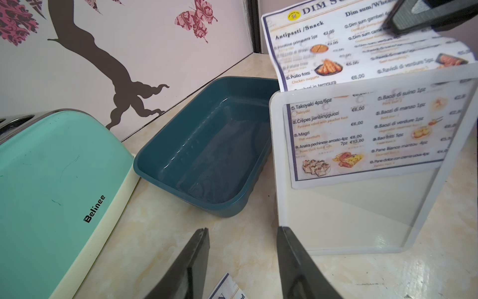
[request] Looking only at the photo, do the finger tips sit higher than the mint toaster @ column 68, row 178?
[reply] no
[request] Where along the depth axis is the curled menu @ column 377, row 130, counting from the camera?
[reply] roughly 133 mm
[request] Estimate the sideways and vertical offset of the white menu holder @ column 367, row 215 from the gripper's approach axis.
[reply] 141 mm to the right; 63 mm down
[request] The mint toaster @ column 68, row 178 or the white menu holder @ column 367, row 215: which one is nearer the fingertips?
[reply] the white menu holder
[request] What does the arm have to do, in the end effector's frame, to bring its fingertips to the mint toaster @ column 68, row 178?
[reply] 261 mm to the left; 70 mm down; 141 mm forward
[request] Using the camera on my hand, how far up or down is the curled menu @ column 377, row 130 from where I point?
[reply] 37 mm up
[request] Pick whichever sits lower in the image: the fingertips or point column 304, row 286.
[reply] point column 304, row 286
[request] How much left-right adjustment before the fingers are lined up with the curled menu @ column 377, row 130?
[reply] 108 mm to the right
